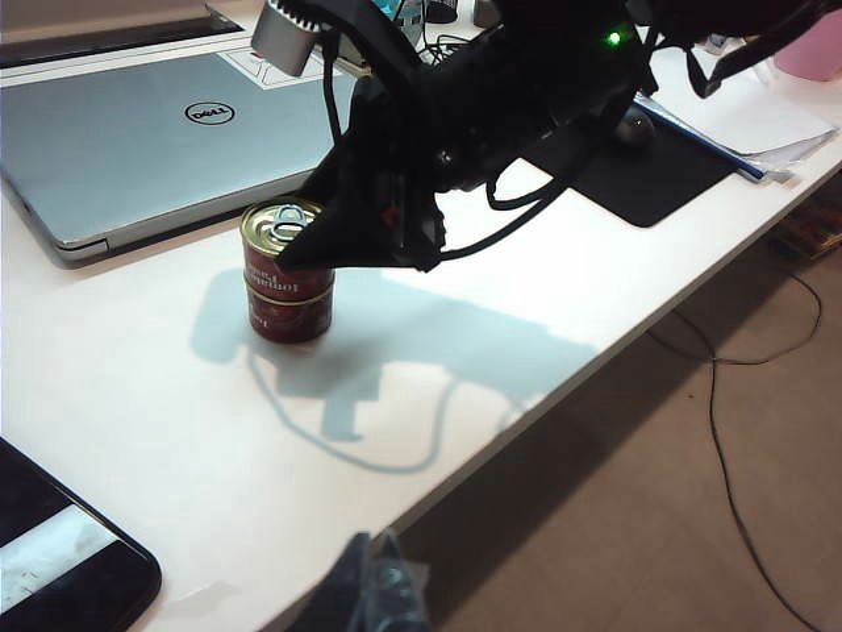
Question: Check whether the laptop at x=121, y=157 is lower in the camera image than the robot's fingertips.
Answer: no

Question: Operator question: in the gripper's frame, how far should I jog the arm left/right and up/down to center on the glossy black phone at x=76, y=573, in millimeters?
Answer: 142 left, 138 down

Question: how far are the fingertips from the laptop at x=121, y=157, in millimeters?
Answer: 448

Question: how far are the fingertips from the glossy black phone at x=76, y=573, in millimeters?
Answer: 223

